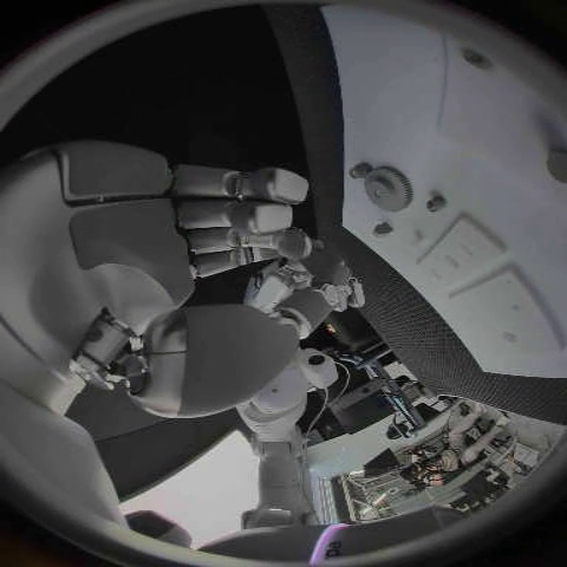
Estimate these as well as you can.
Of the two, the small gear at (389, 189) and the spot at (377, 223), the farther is the spot at (377, 223).
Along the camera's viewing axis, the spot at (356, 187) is 22.6 centimetres out.
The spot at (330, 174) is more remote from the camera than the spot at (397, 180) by 11.0 centimetres.
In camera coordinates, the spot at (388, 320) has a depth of 45.1 centimetres.
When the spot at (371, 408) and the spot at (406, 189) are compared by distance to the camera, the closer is the spot at (406, 189).
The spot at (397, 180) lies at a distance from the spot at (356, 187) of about 8.9 centimetres.
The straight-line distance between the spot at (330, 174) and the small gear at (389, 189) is 13.3 centimetres.
